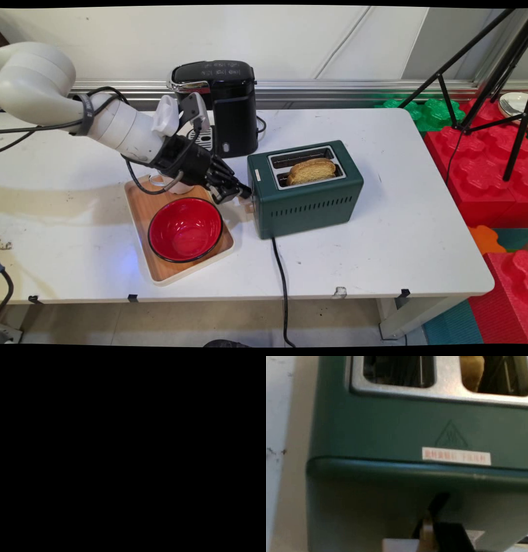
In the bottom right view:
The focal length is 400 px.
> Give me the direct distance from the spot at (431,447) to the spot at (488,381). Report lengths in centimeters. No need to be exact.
Estimated: 9 centimeters.
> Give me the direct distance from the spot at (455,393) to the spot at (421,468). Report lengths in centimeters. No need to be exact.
Estimated: 4 centimeters.
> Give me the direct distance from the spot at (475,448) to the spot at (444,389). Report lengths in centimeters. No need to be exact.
Estimated: 3 centimeters.
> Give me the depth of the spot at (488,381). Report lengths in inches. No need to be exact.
Maybe 10 inches.
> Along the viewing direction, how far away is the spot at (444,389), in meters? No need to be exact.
That's 0.19 meters.
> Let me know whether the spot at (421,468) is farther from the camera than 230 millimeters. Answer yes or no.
no
